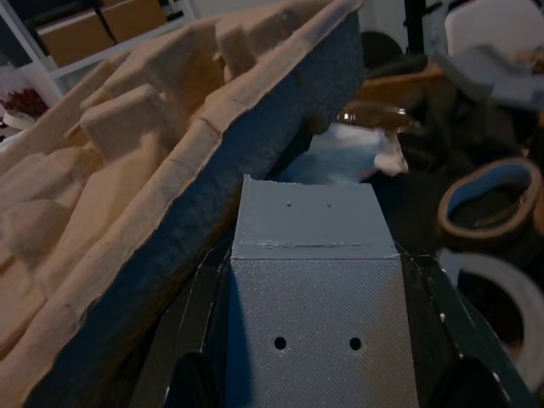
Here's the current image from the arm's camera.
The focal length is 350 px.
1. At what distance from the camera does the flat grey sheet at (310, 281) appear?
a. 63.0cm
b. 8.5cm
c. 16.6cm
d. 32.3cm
b.
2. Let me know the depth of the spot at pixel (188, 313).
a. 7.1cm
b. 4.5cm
a.
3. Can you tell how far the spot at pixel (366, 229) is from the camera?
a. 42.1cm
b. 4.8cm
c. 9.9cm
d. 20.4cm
c.
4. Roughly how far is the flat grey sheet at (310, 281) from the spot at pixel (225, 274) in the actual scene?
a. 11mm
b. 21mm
b.
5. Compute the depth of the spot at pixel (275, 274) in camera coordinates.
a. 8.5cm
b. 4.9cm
a.
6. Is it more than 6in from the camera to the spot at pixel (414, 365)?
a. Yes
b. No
b.
